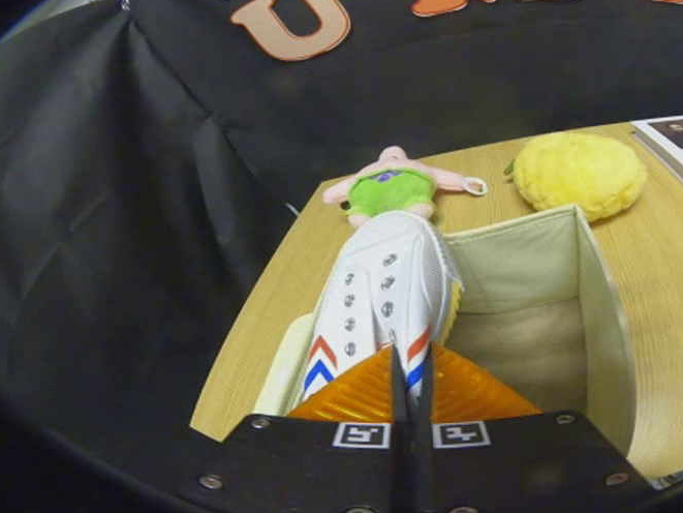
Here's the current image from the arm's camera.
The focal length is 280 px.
Input: is the yellow round cushion at (578, 173) closer than 10 centimeters to the camera
(A) Yes
(B) No
Output: (B) No
Input: is the spot at (191, 8) closer than 30 centimeters to the camera
(A) Yes
(B) No
Output: (B) No
Input: is the spot at (643, 215) closer than 40 centimeters to the camera
(A) Yes
(B) No
Output: (A) Yes
Input: is the spot at (547, 201) closer than 12 centimeters to the camera
(A) Yes
(B) No
Output: (B) No
Input: is the spot at (423, 350) closer than 20 centimeters to the camera
(A) Yes
(B) No
Output: (A) Yes
Input: is the open beige storage box at (600, 310) closer than 5.9 centimeters to the camera
(A) Yes
(B) No
Output: (B) No
Input: Okay, the spot at (469, 190) versus the spot at (648, 244): which one's closer to the camera?
(A) the spot at (469, 190)
(B) the spot at (648, 244)
Output: (B) the spot at (648, 244)
